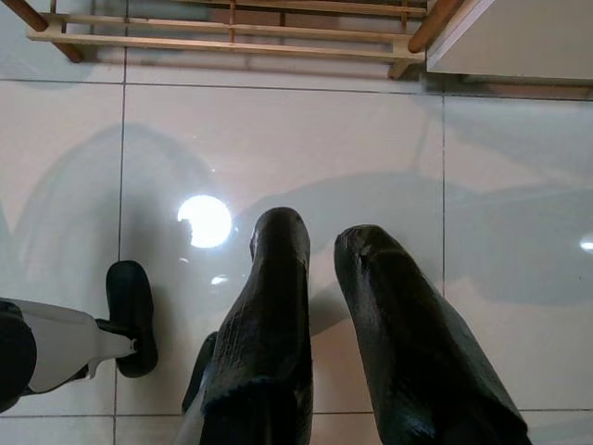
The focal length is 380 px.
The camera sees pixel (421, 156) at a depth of 27 inches.
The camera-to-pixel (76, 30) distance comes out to 24 inches.
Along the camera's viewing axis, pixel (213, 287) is 26 inches out.
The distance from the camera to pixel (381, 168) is 27 inches.
